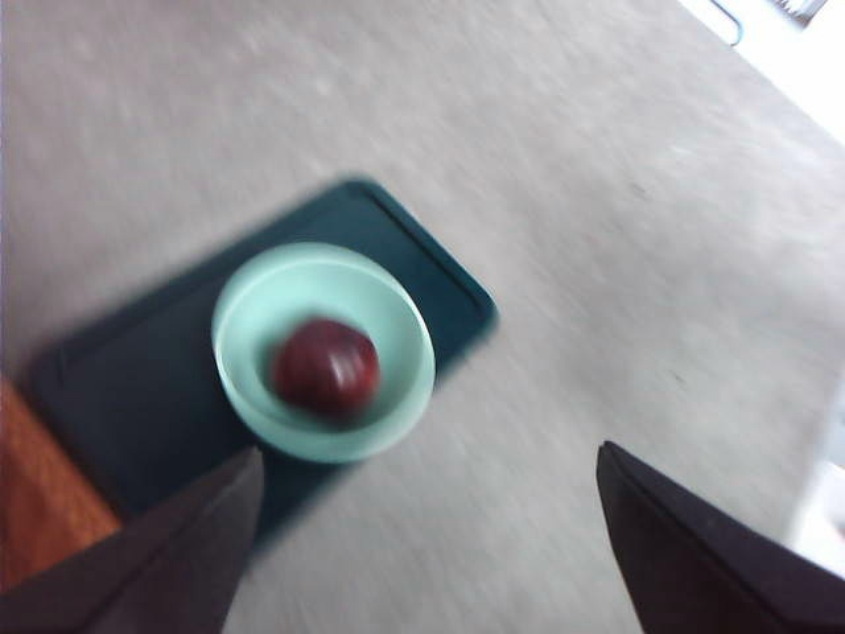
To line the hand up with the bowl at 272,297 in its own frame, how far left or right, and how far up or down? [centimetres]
The alignment correction needed for the bowl at 272,297 in the gripper frame is 9.8 cm to the left and 4.5 cm down.
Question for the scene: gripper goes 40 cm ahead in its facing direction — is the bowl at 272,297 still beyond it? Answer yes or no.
no
